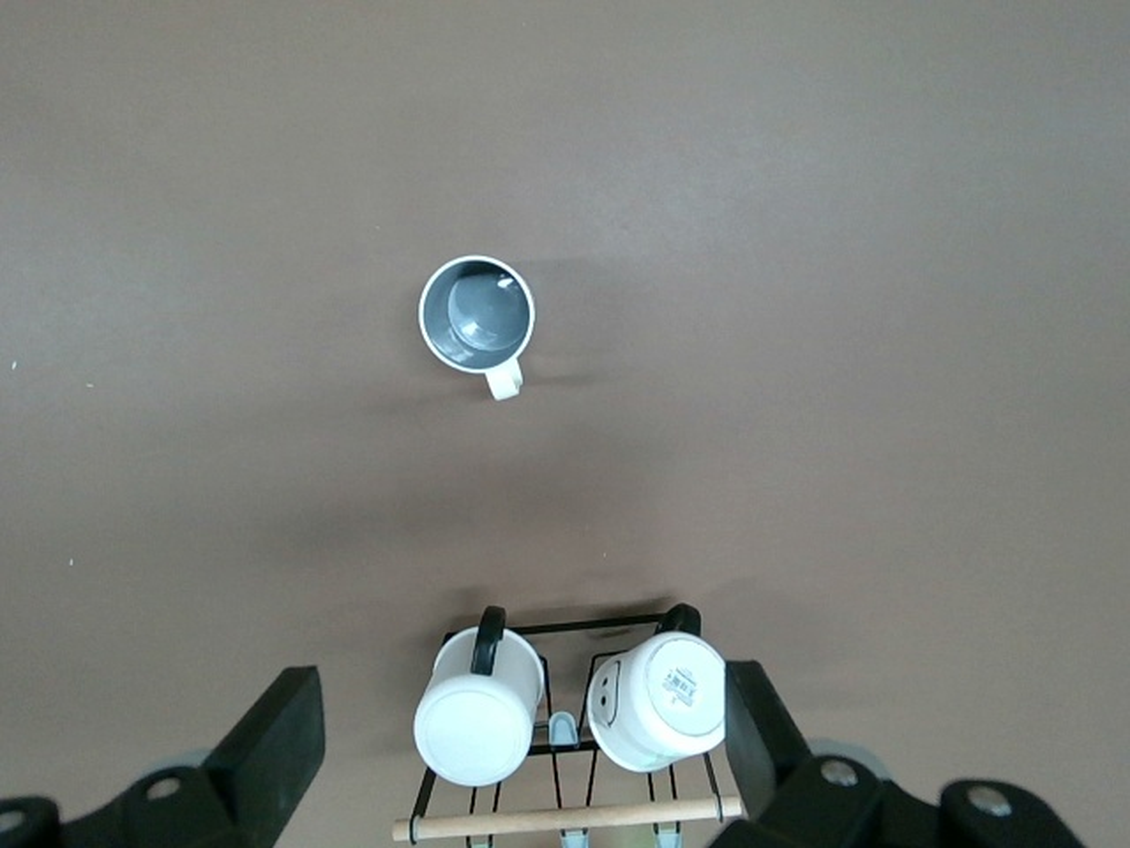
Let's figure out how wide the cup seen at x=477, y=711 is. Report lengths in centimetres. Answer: 8.1 cm.
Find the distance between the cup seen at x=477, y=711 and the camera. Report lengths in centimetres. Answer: 48.9 cm.
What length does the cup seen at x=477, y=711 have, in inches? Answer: 4.6 in.
